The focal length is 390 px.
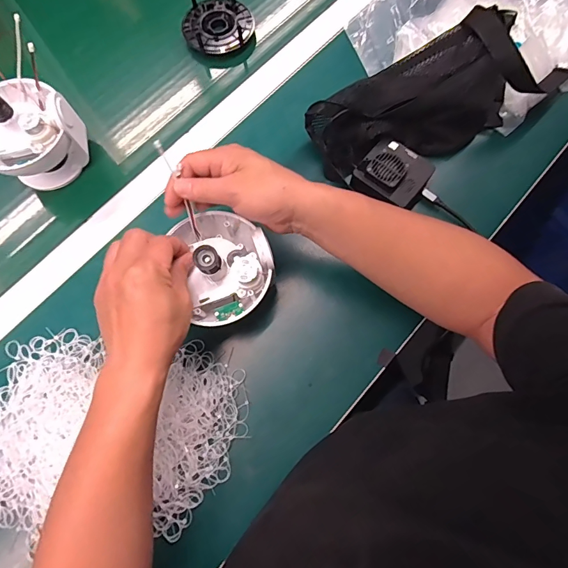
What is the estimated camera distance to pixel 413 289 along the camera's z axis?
0.388 metres

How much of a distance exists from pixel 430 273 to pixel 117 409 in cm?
29.7

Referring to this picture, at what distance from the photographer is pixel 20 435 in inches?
16.07

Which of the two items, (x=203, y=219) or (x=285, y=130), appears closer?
(x=203, y=219)

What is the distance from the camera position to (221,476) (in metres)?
0.420

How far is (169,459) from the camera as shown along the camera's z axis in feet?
1.330

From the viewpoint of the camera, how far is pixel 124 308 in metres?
0.322

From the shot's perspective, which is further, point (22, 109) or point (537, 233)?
point (537, 233)

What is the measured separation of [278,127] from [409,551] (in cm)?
45.7

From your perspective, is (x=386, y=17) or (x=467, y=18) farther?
(x=386, y=17)

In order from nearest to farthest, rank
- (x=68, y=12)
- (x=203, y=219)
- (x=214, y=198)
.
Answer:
(x=214, y=198), (x=203, y=219), (x=68, y=12)

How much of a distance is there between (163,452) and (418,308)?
0.973ft

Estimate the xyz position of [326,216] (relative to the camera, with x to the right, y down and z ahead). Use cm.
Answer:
(3.8, -6.0, 34.6)

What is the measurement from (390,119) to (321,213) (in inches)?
7.78

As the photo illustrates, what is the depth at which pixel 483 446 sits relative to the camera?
266mm

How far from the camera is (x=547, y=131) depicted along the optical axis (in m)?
0.491

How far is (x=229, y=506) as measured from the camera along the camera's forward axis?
41.7 centimetres

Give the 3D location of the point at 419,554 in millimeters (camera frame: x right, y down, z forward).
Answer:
(75, 150, 225)

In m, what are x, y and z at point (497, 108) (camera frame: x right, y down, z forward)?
(0.272, -0.224, 0.488)

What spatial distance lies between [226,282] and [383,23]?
0.424 meters

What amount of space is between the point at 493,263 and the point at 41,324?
490mm

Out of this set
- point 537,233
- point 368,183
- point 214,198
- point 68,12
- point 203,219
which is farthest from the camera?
point 537,233

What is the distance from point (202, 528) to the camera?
1.351ft
